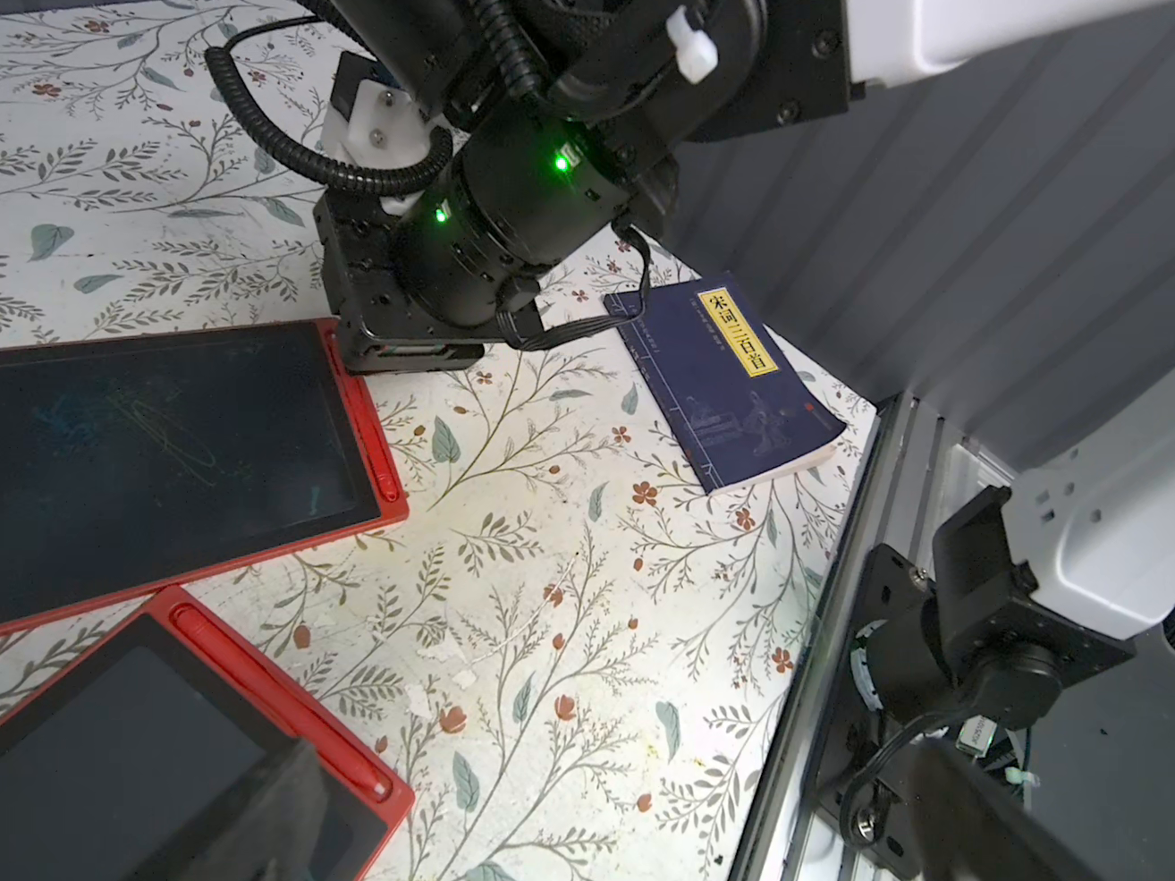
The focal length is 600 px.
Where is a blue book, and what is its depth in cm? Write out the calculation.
Pixel: (749, 420)
Endpoints: (678, 285), (784, 473)
Size in the image = √((784 − 678)² + (473 − 285)²) = 216 px
Physical size ≈ 18.3 cm
Distance from the camera = focal length × physical size ÷ size in the image = 600 × 18.3 ÷ 216 = 50.8 cm
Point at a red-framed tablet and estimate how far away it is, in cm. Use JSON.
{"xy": [22, 484], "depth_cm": 27.4}
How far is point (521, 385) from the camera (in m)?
0.421
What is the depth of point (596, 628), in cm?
34.2
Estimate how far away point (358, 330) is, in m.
0.237
